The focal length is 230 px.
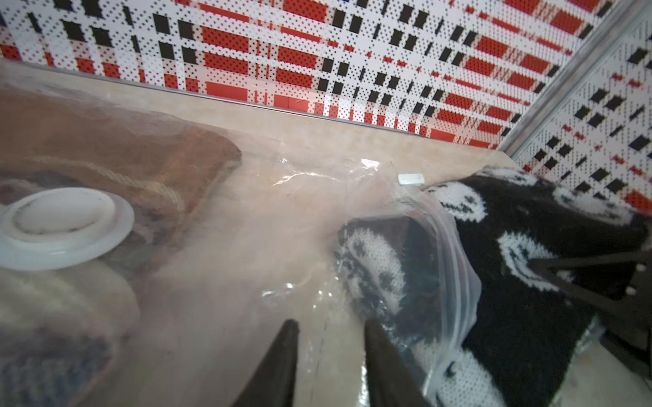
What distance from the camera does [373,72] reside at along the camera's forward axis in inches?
17.55

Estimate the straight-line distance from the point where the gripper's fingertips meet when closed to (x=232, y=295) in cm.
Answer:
11.1

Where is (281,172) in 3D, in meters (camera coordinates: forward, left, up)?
(0.288, 0.059, 0.033)

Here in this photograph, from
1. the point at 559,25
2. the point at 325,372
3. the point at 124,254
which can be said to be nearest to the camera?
the point at 124,254

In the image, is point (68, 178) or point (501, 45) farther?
point (501, 45)

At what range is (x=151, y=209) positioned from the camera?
0.147 metres

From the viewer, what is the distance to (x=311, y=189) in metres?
0.282

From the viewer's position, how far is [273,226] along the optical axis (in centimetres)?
23.0

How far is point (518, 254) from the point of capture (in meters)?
0.197

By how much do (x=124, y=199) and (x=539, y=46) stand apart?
0.709m

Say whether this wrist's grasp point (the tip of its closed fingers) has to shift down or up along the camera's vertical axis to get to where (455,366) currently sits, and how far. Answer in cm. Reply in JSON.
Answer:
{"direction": "down", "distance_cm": 4.3}

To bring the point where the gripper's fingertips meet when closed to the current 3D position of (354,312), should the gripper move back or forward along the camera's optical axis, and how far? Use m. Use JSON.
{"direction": "forward", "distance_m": 0.099}

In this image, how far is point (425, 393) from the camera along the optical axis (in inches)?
5.22

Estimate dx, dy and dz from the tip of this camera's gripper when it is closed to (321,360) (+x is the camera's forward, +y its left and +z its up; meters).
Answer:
(0.068, 0.005, -0.057)

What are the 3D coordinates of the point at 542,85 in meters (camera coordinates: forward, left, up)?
(0.525, -0.494, 0.250)

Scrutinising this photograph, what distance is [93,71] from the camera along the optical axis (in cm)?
34.9

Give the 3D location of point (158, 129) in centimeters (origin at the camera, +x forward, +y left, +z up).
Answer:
(19.5, 14.5, 5.8)

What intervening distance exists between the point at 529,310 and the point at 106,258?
271 millimetres

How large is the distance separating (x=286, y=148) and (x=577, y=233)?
32.3 cm

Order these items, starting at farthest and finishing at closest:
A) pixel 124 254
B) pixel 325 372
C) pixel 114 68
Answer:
1. pixel 114 68
2. pixel 325 372
3. pixel 124 254

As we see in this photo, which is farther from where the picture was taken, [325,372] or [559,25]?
[559,25]

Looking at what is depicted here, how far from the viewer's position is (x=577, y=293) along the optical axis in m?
0.175

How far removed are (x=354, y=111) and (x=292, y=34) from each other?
0.180m

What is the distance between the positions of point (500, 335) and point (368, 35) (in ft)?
1.435

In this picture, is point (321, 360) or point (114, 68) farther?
point (114, 68)

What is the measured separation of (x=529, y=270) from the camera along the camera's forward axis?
0.190 m
